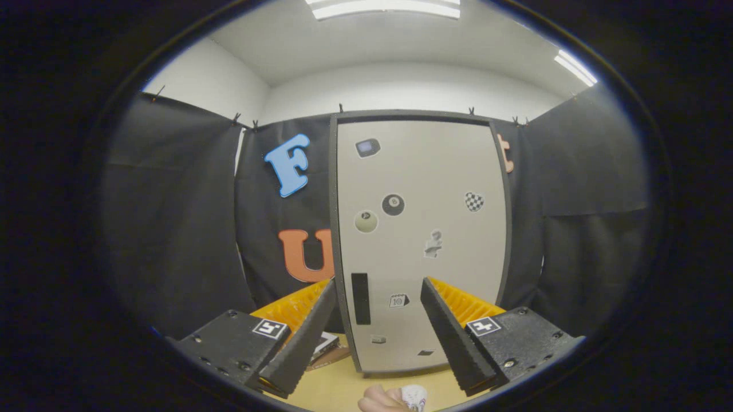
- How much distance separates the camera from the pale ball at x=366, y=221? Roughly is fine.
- 34 centimeters
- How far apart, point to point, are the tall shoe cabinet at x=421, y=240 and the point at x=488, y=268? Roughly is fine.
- 18 centimeters
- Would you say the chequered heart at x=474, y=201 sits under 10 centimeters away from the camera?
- Nope
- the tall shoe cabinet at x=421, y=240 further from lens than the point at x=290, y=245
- Nope
